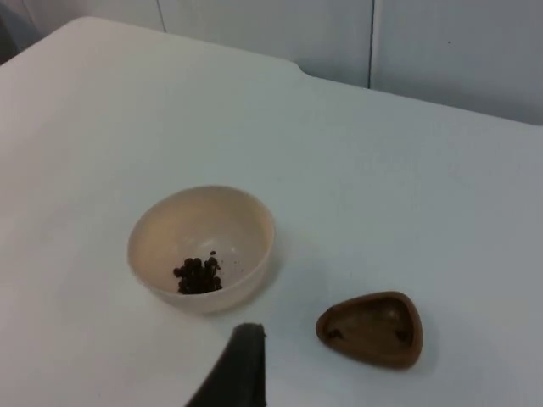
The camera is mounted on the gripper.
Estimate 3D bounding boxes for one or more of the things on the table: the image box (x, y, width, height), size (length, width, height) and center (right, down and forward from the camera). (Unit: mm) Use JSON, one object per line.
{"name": "brown wooden bowl", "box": [316, 292, 107, 77], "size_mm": [92, 67, 27], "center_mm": [90, 118, 477]}
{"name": "white bowl", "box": [128, 187, 147, 126], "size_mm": [140, 140, 70], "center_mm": [-67, 57, 527]}

